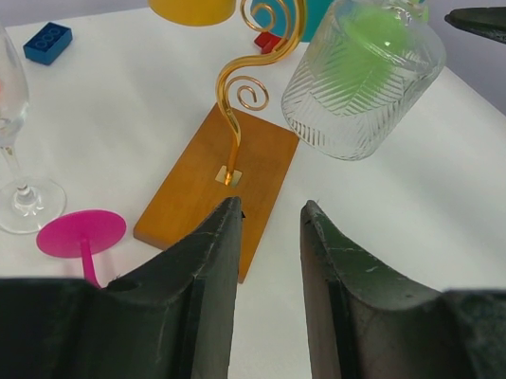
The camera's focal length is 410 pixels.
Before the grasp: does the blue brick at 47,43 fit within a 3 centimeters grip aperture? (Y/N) N
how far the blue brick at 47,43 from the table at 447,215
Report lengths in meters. 0.572 meters
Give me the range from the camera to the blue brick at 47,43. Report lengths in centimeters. 53.9 centimeters
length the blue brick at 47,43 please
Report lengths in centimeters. 6.7 centimeters
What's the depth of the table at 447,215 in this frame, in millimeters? 529 millimeters
